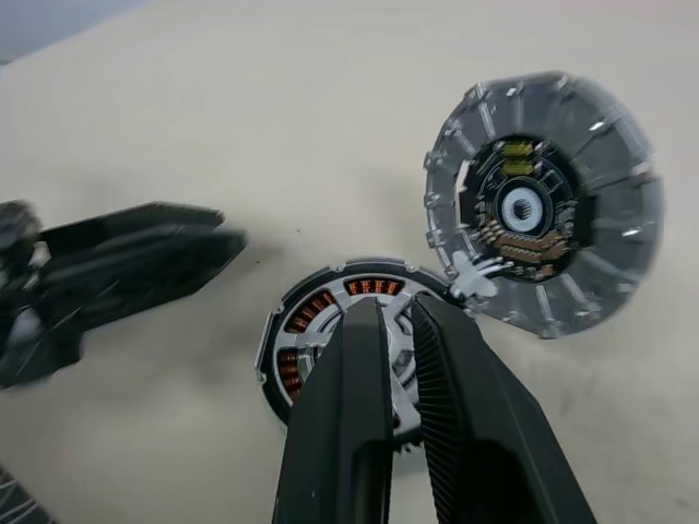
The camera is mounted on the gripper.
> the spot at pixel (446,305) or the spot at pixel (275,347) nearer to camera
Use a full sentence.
Of the spot at pixel (446,305) and the spot at pixel (275,347), the shallower in depth is the spot at pixel (446,305).
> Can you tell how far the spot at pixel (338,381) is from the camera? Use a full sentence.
From where the picture was taken, the spot at pixel (338,381) is about 7 centimeters away.
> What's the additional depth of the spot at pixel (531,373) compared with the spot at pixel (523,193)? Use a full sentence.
In this image, the spot at pixel (531,373) is behind the spot at pixel (523,193) by roughly 3 centimeters.
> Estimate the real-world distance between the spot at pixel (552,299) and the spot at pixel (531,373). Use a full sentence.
The spot at pixel (552,299) and the spot at pixel (531,373) are 5 centimeters apart.
